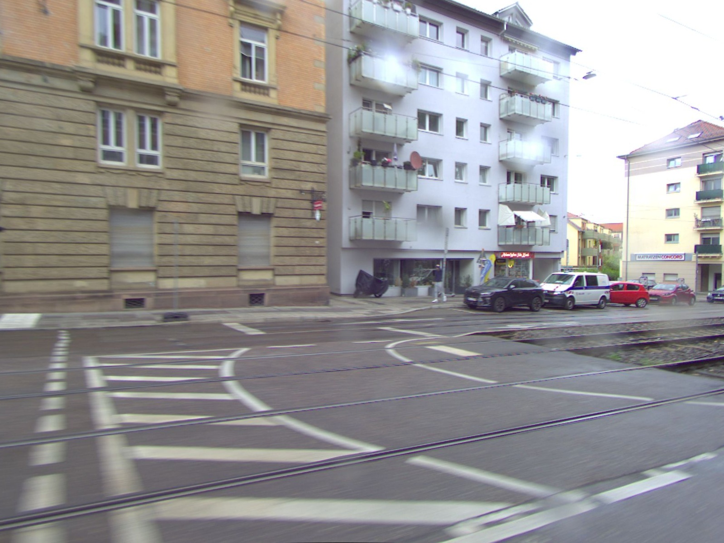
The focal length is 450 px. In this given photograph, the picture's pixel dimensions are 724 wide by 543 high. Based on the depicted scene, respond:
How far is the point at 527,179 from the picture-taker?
32.0 meters

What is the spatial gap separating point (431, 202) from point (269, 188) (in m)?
12.8

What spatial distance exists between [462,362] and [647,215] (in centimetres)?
5685

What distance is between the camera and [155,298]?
51.5 feet

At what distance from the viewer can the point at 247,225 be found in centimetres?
1785

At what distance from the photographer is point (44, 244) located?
45.9 feet

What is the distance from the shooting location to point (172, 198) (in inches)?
627

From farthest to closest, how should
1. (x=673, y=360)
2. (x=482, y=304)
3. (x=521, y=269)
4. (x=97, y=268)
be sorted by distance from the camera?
(x=521, y=269) > (x=482, y=304) > (x=97, y=268) > (x=673, y=360)

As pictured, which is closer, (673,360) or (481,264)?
(673,360)

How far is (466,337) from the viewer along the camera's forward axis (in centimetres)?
1056

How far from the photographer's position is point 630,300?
94.1 feet

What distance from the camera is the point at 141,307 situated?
1526 cm

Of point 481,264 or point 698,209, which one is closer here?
point 481,264

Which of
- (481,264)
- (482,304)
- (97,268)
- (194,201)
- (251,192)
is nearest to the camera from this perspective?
(97,268)

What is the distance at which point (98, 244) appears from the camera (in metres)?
14.7

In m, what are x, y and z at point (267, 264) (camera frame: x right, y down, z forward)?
(-3.89, -0.27, 18.09)

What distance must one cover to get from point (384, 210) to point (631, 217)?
43455 millimetres

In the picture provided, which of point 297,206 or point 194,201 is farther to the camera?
point 297,206

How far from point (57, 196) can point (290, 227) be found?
821cm

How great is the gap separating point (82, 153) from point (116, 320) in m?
5.70

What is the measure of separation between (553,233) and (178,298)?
27496 mm

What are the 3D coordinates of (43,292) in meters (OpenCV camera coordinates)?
(-10.23, 0.65, 13.87)

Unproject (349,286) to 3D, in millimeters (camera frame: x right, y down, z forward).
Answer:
(-743, 778, 24524)
